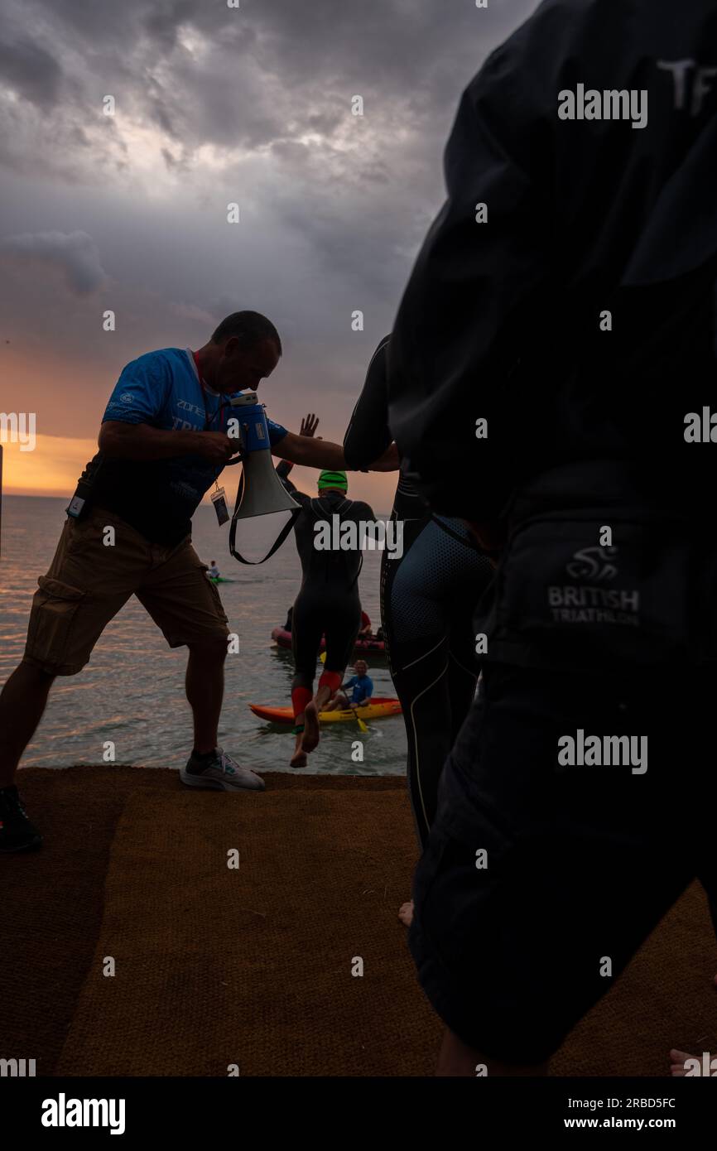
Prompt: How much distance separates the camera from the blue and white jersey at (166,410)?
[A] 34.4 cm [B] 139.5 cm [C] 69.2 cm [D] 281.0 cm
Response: [D]

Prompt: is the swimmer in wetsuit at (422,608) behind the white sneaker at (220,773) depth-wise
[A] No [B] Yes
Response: [A]

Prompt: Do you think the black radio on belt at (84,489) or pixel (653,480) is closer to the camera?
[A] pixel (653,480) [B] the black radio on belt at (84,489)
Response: [A]

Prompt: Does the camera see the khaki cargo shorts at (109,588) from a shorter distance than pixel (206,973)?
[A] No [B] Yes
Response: [A]

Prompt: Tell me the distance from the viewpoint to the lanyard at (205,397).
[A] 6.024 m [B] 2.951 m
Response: [B]

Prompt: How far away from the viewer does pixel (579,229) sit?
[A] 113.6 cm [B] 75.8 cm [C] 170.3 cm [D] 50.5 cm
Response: [A]

